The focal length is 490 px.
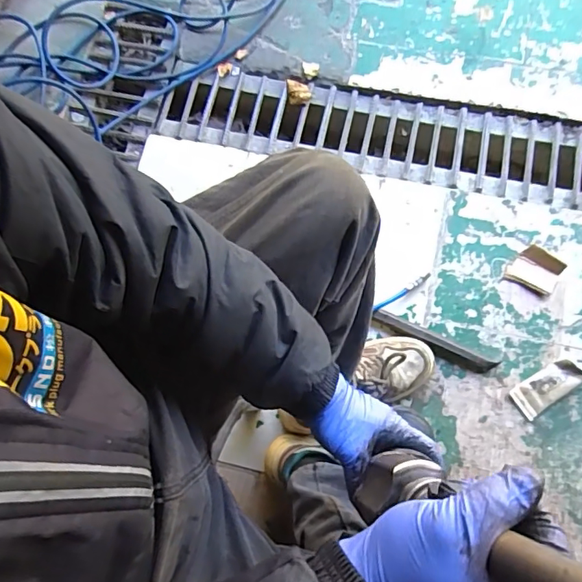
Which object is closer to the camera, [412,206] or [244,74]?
[412,206]

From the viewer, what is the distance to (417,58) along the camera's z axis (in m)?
1.123

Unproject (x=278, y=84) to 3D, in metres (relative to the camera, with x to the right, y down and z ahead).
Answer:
(-0.028, -0.465, 1.121)

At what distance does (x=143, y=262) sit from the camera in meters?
0.346

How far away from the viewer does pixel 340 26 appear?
1151 millimetres

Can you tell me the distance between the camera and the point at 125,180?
0.345m

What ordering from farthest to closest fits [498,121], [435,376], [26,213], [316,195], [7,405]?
[498,121], [435,376], [316,195], [26,213], [7,405]

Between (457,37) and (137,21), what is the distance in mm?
743

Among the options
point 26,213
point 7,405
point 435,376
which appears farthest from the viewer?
point 435,376

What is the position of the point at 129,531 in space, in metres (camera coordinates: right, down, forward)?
(-0.084, 0.125, 0.255)

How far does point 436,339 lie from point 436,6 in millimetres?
777

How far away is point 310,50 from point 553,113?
1.806 feet

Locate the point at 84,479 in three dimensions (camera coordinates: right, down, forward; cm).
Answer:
(-9.6, 8.8, 22.9)

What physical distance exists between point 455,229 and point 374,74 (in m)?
0.399

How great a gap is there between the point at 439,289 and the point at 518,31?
636 mm

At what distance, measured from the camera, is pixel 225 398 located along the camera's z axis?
439 mm

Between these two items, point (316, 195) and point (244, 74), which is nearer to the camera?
point (316, 195)

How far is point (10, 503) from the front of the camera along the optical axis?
0.654 feet

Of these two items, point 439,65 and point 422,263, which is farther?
point 439,65

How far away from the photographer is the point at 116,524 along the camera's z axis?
24.3cm

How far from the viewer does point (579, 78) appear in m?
1.100

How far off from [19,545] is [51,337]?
10.1 centimetres

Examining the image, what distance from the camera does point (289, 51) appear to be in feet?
3.754
